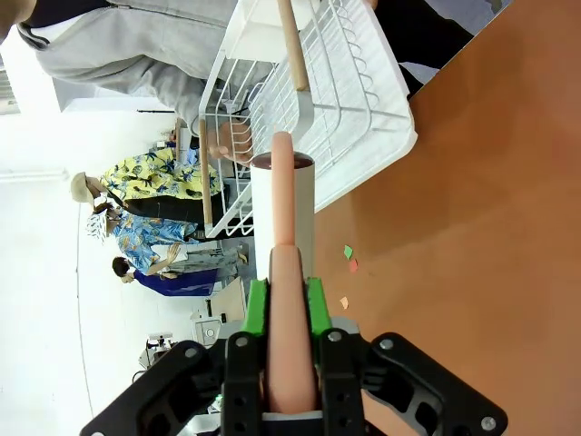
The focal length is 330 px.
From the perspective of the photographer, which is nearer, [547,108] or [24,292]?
[547,108]

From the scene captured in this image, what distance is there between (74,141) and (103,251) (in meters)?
1.783

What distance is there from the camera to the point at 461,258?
379 millimetres

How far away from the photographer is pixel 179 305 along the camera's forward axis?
4.945 metres

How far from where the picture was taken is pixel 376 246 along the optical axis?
1.776 ft

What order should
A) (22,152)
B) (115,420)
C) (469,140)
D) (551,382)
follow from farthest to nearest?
(22,152) > (469,140) > (551,382) > (115,420)

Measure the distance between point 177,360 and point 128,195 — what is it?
1673 mm

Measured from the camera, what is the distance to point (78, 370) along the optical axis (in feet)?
13.285

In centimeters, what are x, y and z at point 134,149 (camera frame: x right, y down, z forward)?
(-233.0, -111.6, 442.4)

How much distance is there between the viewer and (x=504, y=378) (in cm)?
30.4

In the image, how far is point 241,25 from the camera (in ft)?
1.207

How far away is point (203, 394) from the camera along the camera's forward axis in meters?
0.105

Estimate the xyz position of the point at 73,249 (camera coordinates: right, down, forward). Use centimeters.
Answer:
(-345.9, 39.8, 439.0)

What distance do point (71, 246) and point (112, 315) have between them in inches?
50.42

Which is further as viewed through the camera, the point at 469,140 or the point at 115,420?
the point at 469,140

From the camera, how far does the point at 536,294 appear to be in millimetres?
278

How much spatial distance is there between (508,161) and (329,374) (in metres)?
0.339

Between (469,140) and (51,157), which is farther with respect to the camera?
(51,157)

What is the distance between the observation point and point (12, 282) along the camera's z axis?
378.5cm

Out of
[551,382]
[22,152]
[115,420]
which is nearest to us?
[115,420]

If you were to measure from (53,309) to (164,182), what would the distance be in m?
4.244

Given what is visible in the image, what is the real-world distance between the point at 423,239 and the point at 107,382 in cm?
548.3

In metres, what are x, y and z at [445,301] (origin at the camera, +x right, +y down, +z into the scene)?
(0.209, 0.104, 0.402)
